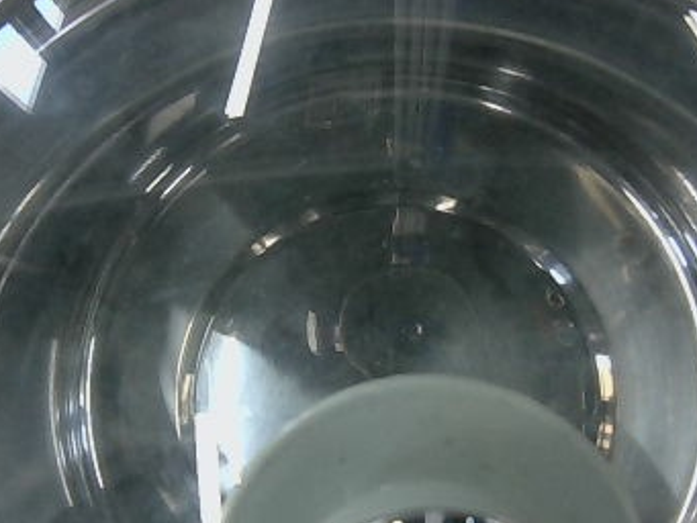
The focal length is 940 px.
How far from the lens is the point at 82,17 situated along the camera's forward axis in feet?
0.651

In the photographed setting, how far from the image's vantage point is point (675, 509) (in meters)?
0.259

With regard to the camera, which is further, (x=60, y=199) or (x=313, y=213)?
(x=313, y=213)

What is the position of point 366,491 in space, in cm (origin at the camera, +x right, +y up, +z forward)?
(0.3, -3.9, 16.0)

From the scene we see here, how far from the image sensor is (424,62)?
0.242m

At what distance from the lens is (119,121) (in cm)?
22.9

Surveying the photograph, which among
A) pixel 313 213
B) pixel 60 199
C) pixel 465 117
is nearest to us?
pixel 60 199

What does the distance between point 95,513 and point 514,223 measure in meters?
0.144

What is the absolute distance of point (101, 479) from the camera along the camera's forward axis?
26.2 cm

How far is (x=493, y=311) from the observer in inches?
11.18

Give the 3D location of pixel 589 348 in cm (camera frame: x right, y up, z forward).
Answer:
(7.2, -2.6, 28.2)

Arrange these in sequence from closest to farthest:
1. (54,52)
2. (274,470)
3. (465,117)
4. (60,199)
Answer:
1. (274,470)
2. (54,52)
3. (60,199)
4. (465,117)

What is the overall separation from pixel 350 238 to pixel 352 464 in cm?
12.7

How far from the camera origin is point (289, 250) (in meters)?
0.282

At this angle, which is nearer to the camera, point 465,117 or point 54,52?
point 54,52

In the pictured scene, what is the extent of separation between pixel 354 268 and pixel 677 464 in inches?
4.29

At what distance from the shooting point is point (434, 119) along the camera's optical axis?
258 mm

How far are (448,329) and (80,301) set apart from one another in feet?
0.350

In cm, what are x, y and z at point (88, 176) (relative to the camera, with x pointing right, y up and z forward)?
(-6.4, 2.1, 23.5)

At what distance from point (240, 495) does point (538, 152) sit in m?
0.138

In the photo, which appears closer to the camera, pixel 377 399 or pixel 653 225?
pixel 377 399

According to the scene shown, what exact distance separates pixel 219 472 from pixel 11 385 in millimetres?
67

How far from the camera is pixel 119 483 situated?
26.6 cm
